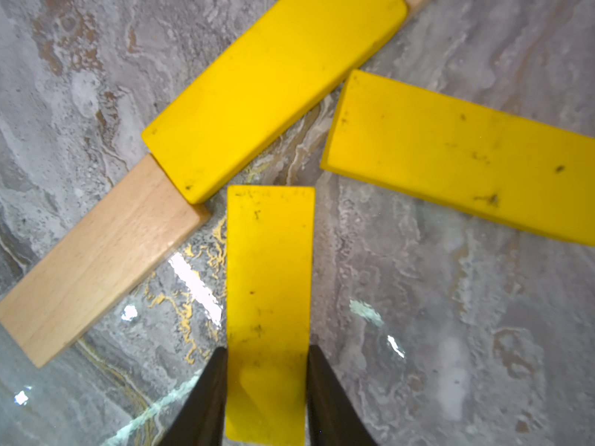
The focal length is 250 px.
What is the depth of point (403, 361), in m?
0.103
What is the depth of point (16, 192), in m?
0.109
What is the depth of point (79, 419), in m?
0.117
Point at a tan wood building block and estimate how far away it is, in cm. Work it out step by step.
Pixel: (143, 219)
Edges: (69, 231), (126, 293)
Size in the image = √((126 - 69)² + (293 - 231)²) = 84 px
Actual size ≈ 3.0 cm
Distance from the camera = focal length · actual size / size in the image = 250 · 3.0 / 84 = 8.9 cm
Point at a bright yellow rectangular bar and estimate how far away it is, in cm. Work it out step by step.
Pixel: (270, 212)
Edges: (227, 315), (309, 315)
Size in the image = 309 - 227 = 82 px
Actual size ≈ 2.9 cm
Distance from the camera = focal length · actual size / size in the image = 250 · 2.9 / 82 = 8.8 cm
